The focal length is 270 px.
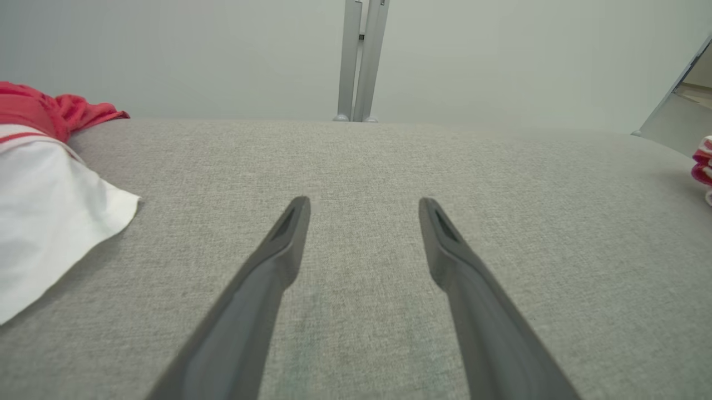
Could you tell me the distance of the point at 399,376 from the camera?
11.6 cm

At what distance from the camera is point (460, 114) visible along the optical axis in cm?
69.0

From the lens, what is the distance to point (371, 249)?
166 millimetres

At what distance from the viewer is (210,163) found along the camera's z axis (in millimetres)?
218

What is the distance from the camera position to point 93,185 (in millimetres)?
155

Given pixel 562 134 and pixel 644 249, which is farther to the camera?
pixel 562 134

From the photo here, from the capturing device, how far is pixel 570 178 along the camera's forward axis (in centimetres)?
26.9

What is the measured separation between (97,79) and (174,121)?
384 millimetres

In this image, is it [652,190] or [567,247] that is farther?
[652,190]

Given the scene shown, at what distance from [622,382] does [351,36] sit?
592mm

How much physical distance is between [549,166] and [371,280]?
0.249 meters

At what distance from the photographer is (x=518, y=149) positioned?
312 millimetres

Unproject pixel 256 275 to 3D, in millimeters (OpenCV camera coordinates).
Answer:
(-26, 22, 70)

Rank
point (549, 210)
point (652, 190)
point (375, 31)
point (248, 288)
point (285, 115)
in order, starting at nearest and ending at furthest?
1. point (248, 288)
2. point (549, 210)
3. point (652, 190)
4. point (375, 31)
5. point (285, 115)

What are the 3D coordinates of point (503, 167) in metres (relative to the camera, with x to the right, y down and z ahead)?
(0.146, -0.023, 0.267)

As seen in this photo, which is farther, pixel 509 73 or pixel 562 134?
pixel 509 73

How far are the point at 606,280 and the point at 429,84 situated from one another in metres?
0.547

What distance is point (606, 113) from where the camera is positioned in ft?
2.555

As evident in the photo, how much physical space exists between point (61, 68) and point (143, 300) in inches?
24.60

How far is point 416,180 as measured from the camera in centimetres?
23.0

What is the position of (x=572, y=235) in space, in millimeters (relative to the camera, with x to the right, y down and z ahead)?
(162, 33, 198)

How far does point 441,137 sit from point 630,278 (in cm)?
20.6

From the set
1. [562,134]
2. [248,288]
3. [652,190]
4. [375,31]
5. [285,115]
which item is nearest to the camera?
[248,288]
